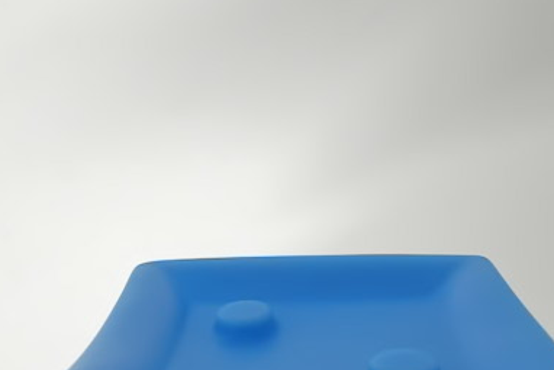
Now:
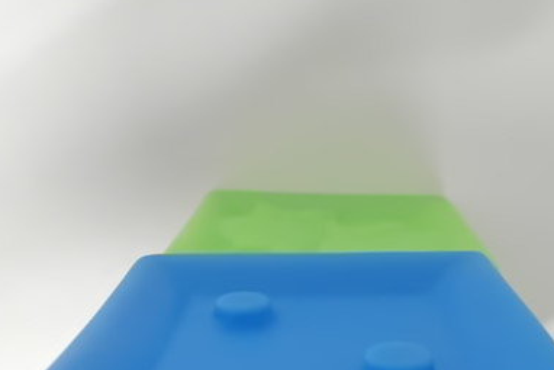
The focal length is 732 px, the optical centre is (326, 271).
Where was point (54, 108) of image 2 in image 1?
out of view
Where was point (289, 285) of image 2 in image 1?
moved
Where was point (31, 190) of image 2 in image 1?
out of view
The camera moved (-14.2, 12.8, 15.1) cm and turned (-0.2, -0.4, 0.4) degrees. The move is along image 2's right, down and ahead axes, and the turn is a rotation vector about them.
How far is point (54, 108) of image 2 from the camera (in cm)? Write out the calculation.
Same point in image 1: out of view, so can't triangulate
Estimated depth ≈ 15.8 cm
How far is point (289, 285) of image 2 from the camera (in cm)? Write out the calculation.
Same point in image 1: it moved, so can't triangulate
Estimated depth ≈ 10.3 cm
